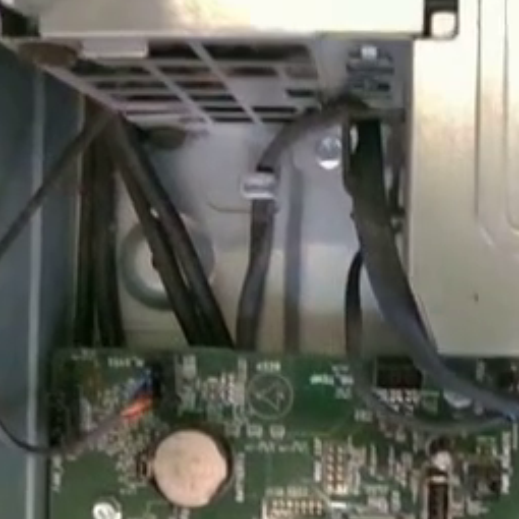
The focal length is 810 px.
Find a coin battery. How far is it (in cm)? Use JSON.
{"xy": [188, 467], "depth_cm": 21.2}
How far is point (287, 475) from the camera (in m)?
0.22
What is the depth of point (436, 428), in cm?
21.3
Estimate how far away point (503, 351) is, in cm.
13.3
